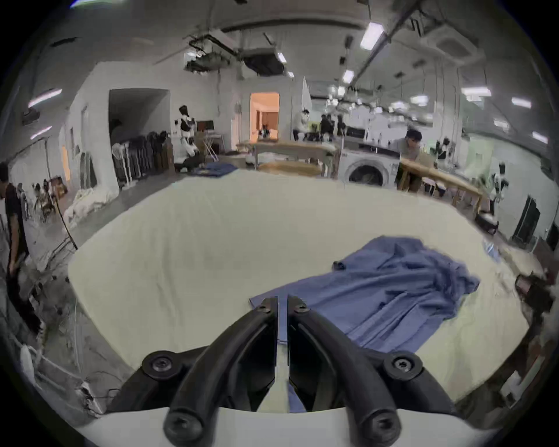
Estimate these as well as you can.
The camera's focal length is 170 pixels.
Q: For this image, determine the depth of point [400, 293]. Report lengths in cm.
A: 26.4cm
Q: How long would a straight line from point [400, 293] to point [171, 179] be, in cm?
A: 374.7cm
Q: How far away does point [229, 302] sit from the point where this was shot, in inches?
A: 10.7in
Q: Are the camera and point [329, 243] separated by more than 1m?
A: No
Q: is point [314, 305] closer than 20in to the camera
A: Yes
